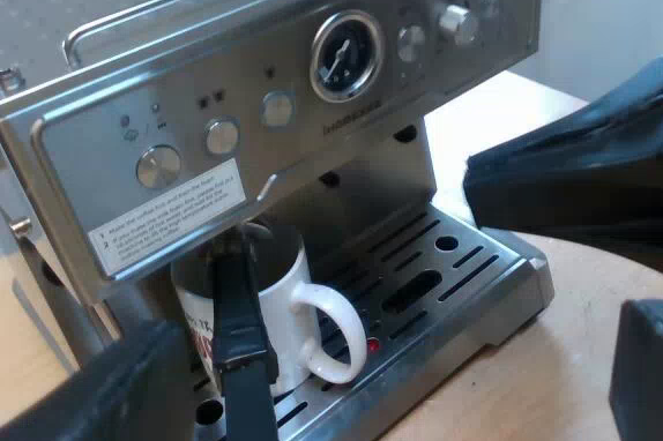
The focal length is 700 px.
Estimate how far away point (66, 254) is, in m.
0.28
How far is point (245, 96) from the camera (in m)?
0.30
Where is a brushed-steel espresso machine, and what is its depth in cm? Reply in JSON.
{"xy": [209, 75], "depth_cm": 28.4}
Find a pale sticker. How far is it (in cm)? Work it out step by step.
Position in the image: (127, 239)
Edge pixels: (98, 254), (240, 181)
Apparent size = √((240 − 98)² + (254 − 181)²) = 160 px
Real size ≈ 6.8 cm
Distance = focal length × real size / apparent size = 700 × 6.8 / 160 = 29.8 cm
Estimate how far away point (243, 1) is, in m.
0.29
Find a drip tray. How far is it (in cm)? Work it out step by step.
Position in the image: (440, 291)
Edge pixels: (336, 259), (434, 386)
Apparent size = √((434 − 336)² + (386 − 259)²) = 160 px
Real size ≈ 12.5 cm
Distance = focal length × real size / apparent size = 700 × 12.5 / 160 = 54.7 cm
